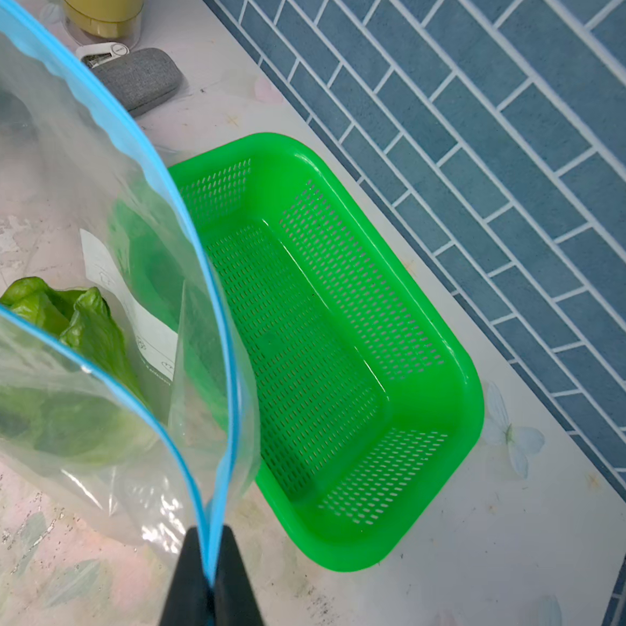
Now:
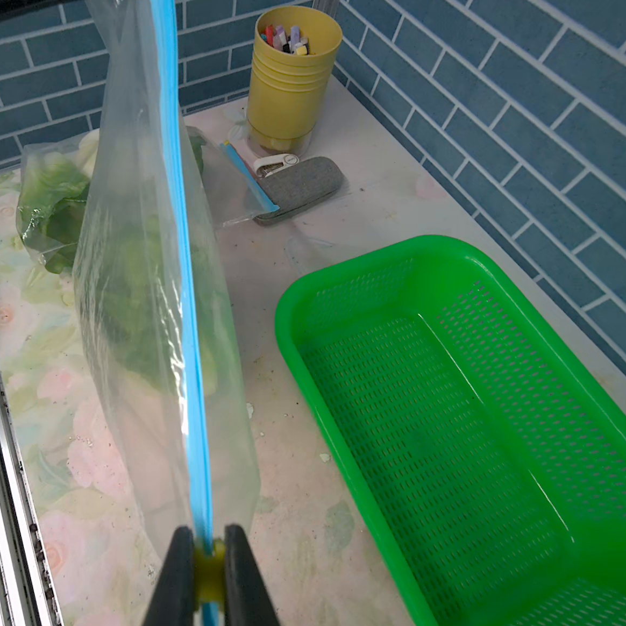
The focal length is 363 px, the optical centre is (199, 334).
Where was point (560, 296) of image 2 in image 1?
[377, 195]
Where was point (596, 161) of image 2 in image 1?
[398, 59]
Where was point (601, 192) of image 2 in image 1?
[402, 91]
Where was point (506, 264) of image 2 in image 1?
[335, 168]
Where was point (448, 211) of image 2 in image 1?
[286, 116]
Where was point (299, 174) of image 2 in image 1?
[130, 67]
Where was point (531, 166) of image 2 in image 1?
[349, 66]
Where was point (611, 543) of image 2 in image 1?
[412, 394]
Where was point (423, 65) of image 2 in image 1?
out of view
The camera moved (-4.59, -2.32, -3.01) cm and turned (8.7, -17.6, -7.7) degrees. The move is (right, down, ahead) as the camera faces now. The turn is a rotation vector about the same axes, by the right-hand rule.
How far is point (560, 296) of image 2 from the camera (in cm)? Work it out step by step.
Same point in image 1: (377, 195)
Lens distortion: small, but non-square pixels can throw off triangulation
Estimated depth ≈ 50.1 cm
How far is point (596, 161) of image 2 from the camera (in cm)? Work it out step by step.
Same point in image 1: (398, 59)
Lens distortion: small, but non-square pixels can throw off triangulation
Estimated depth ≈ 42.6 cm
